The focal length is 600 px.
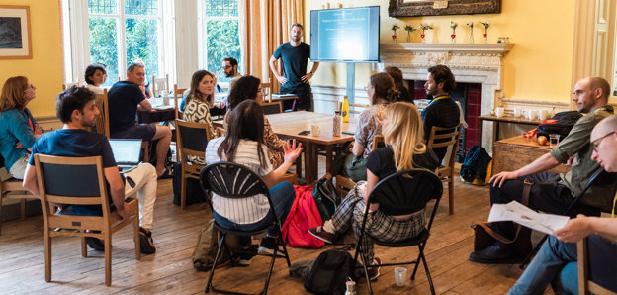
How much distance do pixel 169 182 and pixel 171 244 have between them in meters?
1.81

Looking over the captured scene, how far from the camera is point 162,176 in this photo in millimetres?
5867

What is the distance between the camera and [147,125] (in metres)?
5.80

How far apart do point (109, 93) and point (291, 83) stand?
3091 millimetres

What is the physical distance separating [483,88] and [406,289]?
3813 millimetres

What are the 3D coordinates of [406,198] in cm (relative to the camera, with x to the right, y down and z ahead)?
(48, 25, 292)

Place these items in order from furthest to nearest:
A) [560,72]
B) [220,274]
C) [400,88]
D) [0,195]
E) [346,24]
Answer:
[346,24], [560,72], [400,88], [0,195], [220,274]

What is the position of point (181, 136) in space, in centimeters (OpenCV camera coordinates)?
(-98, -9, 465)

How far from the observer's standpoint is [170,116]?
5980 mm

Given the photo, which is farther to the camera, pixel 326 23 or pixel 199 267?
pixel 326 23

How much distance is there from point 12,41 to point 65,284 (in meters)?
2.62

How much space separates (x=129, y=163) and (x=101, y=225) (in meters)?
0.52

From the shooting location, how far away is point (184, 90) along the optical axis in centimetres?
648

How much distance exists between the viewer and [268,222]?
3.11 metres

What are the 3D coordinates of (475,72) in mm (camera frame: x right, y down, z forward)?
(1822, -816, 6594)

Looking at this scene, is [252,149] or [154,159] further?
[154,159]

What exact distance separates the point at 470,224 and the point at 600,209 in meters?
1.24

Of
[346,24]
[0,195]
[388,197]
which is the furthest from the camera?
[346,24]

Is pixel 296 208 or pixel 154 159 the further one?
pixel 154 159

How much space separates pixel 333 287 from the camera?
317cm

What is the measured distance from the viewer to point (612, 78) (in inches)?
227

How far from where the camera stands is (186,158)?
185 inches

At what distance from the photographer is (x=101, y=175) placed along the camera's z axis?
311 centimetres
